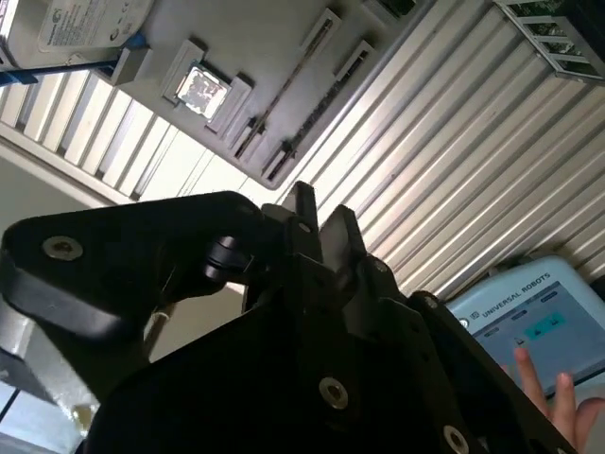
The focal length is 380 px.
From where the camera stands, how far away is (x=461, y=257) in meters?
0.41

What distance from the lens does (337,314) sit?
0.09 metres

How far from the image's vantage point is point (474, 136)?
34.7 centimetres

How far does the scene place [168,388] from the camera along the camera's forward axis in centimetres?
6.2

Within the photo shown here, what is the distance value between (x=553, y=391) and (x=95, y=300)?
56.5 centimetres

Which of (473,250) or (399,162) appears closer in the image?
(399,162)

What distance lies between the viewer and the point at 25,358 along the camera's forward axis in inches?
2.69

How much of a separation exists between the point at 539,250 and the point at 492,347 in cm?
12.3

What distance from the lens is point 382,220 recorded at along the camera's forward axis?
0.39 metres

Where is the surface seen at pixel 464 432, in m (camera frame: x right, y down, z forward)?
(0.031, 0.039, 0.070)

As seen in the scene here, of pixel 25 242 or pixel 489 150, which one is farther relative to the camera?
pixel 489 150

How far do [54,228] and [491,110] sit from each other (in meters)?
0.36

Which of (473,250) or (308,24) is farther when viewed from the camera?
(473,250)

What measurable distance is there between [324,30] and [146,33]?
146 millimetres

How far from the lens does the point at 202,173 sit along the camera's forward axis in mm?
370

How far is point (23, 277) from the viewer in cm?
6.5

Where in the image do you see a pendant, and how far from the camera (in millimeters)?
[521,312], 405 millimeters

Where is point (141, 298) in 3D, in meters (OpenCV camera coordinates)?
(-0.031, 0.014, 0.071)
